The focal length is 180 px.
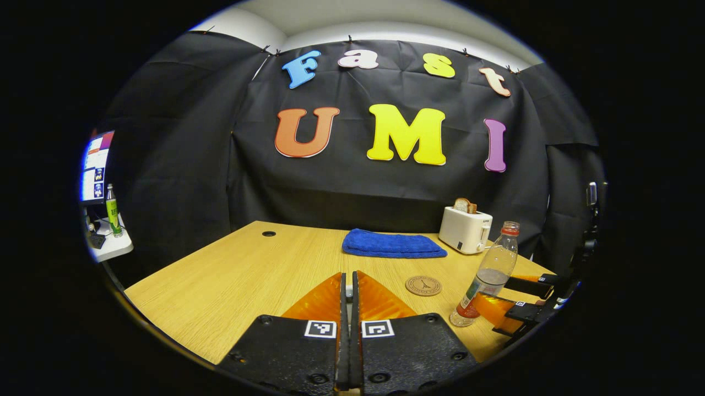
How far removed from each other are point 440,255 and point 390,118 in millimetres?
606

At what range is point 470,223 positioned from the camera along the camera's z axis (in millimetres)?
454

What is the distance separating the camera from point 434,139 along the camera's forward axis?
0.611 m

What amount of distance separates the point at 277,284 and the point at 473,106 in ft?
3.431

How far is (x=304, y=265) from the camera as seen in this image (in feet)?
1.281

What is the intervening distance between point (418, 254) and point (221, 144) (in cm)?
93.5

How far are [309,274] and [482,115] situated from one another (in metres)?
0.993

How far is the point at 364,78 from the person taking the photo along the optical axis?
2.046ft

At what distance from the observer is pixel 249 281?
277 mm

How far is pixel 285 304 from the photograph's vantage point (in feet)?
0.774

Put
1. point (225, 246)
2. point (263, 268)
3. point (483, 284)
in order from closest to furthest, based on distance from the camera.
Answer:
point (483, 284) < point (263, 268) < point (225, 246)

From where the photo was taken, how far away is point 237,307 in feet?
0.618

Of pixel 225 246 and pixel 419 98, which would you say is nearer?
pixel 225 246

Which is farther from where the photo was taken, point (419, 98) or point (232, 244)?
point (419, 98)

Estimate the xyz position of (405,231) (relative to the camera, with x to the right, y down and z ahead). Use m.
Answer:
(0.223, 0.151, 0.687)

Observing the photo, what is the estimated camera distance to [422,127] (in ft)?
2.006

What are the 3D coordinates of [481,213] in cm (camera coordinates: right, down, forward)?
(46.0, 5.4, 49.4)

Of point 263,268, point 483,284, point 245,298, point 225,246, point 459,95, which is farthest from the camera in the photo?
point 459,95

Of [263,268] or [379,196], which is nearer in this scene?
[263,268]

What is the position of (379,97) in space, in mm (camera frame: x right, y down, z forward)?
(119, -508, 627)

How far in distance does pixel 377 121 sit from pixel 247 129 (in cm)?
60.2

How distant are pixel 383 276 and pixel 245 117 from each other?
37.01 inches

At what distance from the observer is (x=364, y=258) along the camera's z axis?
461mm
